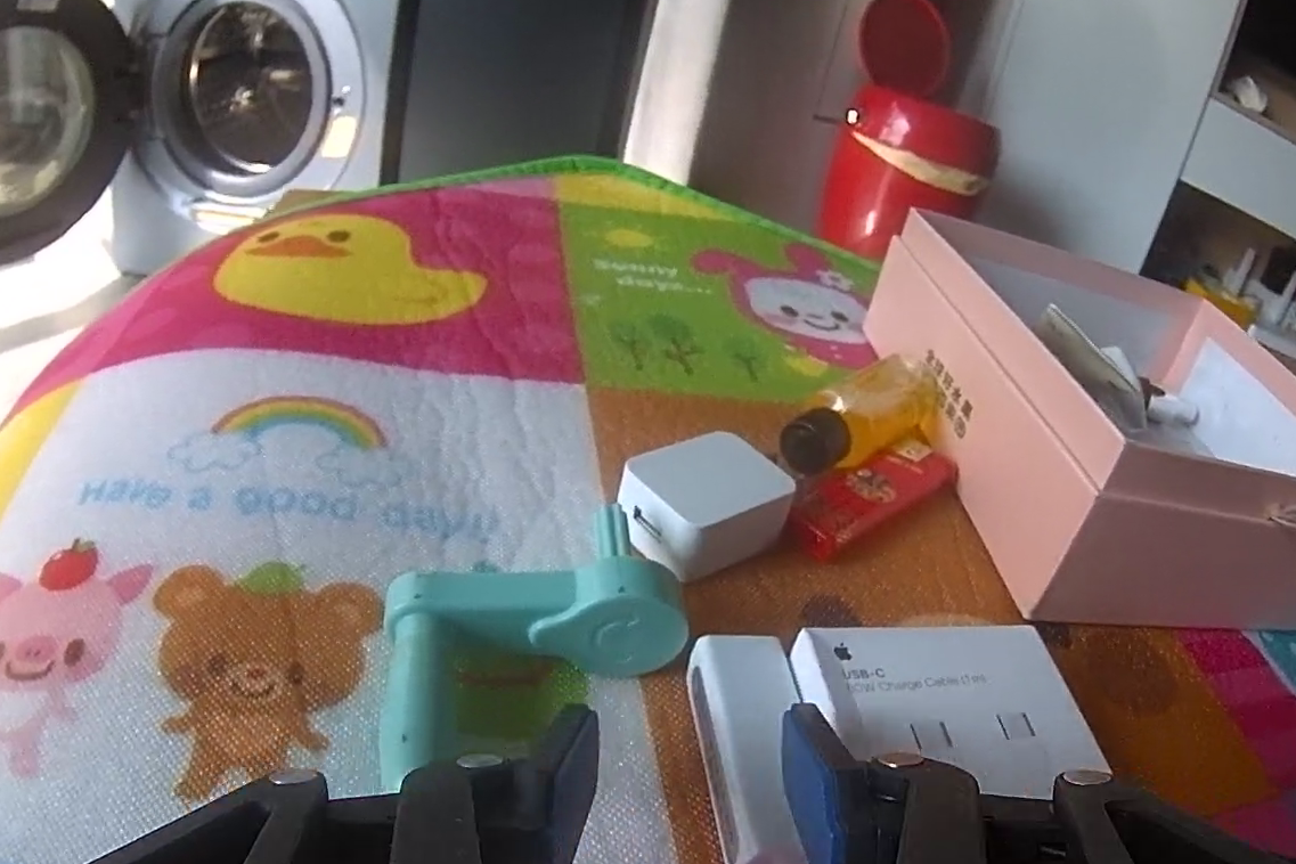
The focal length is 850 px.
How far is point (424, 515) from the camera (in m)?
0.233
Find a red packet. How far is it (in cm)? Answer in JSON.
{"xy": [852, 502], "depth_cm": 26.7}
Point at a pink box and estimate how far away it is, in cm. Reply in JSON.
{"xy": [1276, 528], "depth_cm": 24.2}
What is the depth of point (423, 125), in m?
1.179
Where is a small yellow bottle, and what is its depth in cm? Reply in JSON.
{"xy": [889, 399], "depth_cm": 29.8}
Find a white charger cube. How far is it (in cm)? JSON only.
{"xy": [706, 502], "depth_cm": 23.2}
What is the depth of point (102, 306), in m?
1.279
